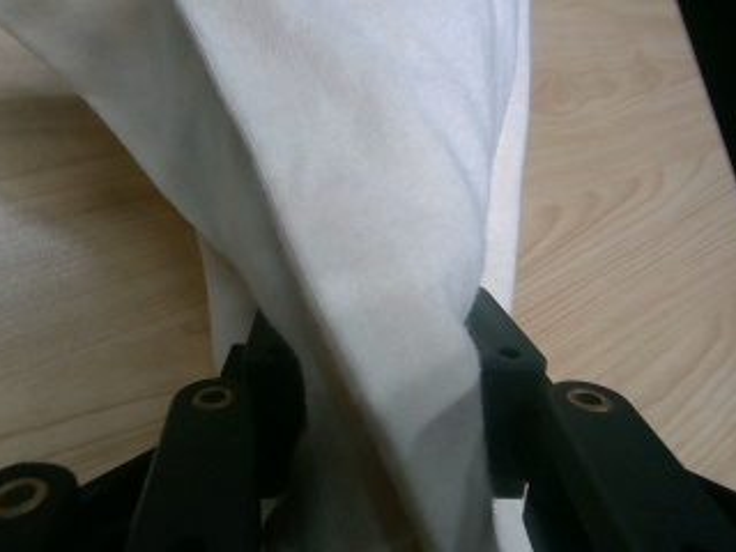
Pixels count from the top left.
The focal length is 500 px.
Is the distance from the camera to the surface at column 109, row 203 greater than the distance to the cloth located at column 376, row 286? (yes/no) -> Yes
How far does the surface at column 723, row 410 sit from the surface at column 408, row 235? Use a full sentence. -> Going straight from the surface at column 408, row 235 to the surface at column 723, row 410 covers 33 centimetres.
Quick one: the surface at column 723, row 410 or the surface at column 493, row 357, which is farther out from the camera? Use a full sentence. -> Ranking the surface at column 493, row 357 and the surface at column 723, row 410 by depth, the farther comes out as the surface at column 723, row 410.
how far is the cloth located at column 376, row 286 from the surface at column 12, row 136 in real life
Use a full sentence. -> Taking depth into account, the surface at column 12, row 136 and the cloth located at column 376, row 286 are 11 centimetres apart.
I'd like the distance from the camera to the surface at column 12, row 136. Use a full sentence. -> Looking through the camera, the surface at column 12, row 136 is about 12 centimetres away.
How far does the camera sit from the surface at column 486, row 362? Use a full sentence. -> From the viewpoint of this photo, the surface at column 486, row 362 is 8 centimetres away.
